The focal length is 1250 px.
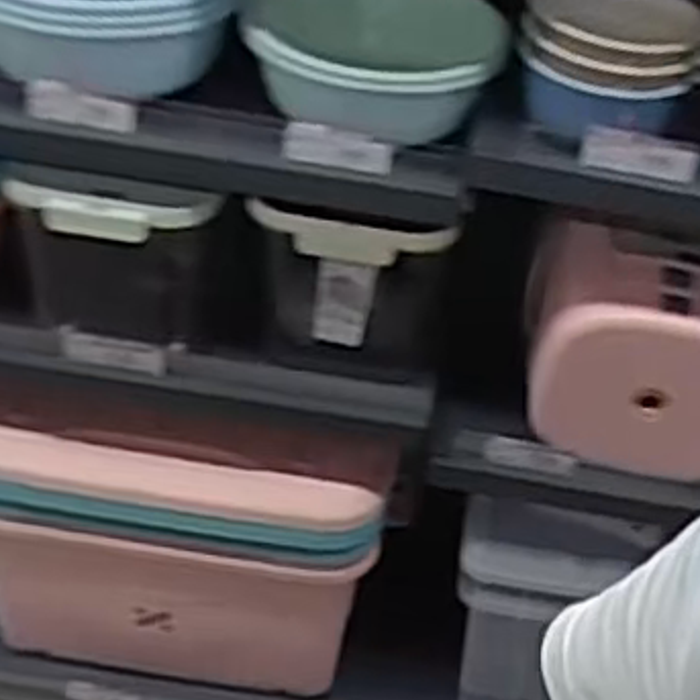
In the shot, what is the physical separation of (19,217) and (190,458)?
14.00 inches

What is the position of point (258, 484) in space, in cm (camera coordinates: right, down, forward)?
(-11.1, 16.4, 152.8)

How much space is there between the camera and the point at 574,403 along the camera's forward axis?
1.353 meters

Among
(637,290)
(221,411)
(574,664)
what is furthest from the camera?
(221,411)

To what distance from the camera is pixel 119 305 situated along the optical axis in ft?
5.194

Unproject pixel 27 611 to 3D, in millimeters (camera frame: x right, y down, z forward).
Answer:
(-458, 372, 1802)

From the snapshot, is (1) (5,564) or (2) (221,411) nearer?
(2) (221,411)

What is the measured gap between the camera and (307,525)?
1.532 meters

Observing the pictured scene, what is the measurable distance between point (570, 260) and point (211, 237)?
1.375ft

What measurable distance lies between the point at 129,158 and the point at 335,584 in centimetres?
65.8

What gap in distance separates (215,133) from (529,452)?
1.671 feet

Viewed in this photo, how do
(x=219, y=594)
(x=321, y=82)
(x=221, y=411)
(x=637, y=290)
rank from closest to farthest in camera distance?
(x=321, y=82), (x=637, y=290), (x=221, y=411), (x=219, y=594)

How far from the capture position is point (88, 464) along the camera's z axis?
5.058 feet

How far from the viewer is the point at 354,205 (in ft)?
4.114

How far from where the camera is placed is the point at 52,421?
154.6 cm

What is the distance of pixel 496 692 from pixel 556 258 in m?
0.674

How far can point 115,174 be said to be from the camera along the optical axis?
1298 mm

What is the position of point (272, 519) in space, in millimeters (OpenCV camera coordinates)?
(-94, 207, 1531)

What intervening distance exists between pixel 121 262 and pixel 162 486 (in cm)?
27.3

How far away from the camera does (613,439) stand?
1.395m

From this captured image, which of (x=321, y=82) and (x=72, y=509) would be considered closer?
(x=321, y=82)

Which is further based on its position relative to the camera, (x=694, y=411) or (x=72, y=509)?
(x=72, y=509)

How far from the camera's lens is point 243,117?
4.025ft
